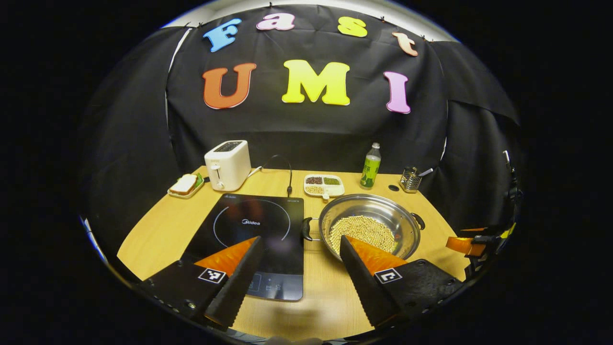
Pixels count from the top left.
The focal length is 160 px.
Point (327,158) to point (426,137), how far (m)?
0.635
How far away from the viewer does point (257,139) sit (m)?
0.719
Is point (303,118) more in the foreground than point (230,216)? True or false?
False
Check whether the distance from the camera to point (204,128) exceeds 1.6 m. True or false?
False
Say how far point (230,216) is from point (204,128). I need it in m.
0.622
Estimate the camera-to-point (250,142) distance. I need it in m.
0.721
